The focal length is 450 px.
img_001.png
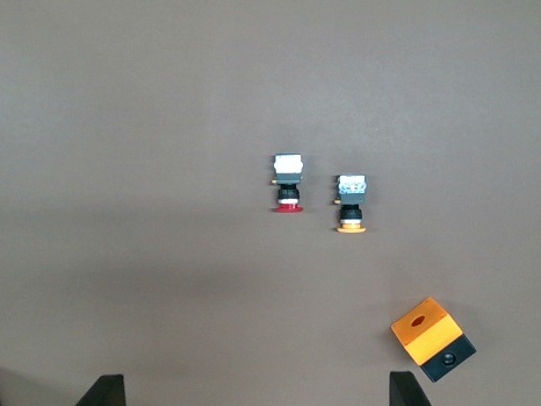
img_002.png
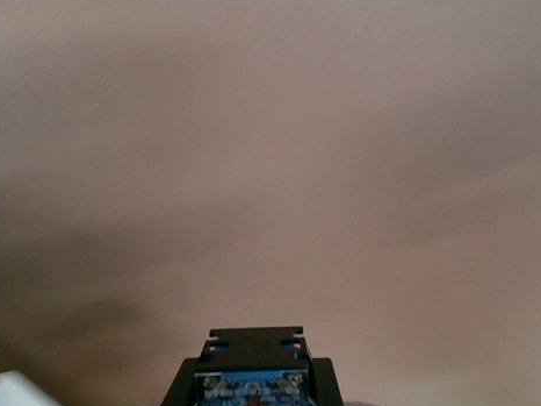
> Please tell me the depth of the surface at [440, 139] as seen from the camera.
32.6 centimeters.
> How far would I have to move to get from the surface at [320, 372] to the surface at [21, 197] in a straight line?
Looks like 25.5 centimeters.
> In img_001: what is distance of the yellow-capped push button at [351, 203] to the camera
59.1 centimeters, roughly.
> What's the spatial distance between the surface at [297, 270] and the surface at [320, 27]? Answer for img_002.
It's about 18.0 centimeters.
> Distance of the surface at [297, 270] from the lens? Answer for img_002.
About 35.8 centimeters from the camera.
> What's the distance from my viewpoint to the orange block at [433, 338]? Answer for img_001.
The orange block at [433, 338] sits about 56.0 centimeters away.
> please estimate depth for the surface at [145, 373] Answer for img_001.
That's 65.0 centimeters.
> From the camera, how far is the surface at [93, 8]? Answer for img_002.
I'd say 26.8 centimeters.
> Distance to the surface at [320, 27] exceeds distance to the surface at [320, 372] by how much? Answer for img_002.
Just about 14.4 centimeters.
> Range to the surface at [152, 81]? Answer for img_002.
Roughly 28.8 centimeters.
